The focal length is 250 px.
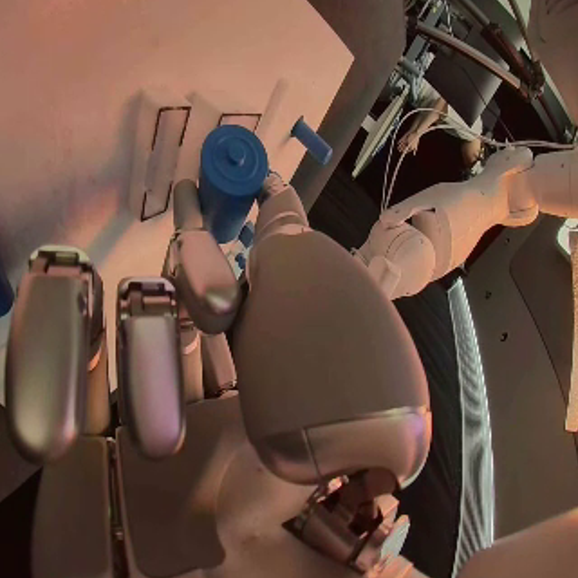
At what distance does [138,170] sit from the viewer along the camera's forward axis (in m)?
0.094

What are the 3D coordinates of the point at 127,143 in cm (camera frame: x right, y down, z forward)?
(-7.1, -5.2, 8.4)

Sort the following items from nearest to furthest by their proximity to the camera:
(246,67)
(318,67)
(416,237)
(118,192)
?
(118,192)
(246,67)
(318,67)
(416,237)

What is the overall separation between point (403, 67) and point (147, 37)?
1.436m

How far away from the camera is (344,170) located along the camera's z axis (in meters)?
2.298

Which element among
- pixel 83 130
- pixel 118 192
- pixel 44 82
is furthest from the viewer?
pixel 118 192

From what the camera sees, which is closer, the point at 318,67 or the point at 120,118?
the point at 120,118

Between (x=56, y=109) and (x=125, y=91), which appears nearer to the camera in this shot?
(x=56, y=109)

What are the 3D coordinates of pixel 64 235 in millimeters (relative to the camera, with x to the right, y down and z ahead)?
(-103, -17, 79)

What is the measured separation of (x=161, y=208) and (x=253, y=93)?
8.7 cm

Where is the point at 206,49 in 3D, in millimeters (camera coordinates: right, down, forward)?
(-35, -90, 86)

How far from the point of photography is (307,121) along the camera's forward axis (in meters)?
0.249

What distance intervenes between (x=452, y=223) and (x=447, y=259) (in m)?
0.045

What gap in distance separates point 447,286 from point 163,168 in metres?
2.852

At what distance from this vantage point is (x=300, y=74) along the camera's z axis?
17.2 cm

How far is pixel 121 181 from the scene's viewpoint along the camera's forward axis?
3.71 inches

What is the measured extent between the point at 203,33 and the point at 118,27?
42mm

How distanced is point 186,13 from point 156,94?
0.031 meters

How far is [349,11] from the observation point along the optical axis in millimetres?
168

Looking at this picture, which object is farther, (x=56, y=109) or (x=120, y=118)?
(x=120, y=118)

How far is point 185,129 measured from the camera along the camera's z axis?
95 mm

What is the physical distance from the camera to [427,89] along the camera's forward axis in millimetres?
1088

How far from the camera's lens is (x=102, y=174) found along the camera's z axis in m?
0.081
